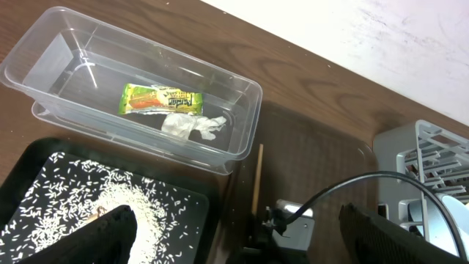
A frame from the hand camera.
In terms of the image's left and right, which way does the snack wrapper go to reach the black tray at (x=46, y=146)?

left

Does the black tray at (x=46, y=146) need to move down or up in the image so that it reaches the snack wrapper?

up

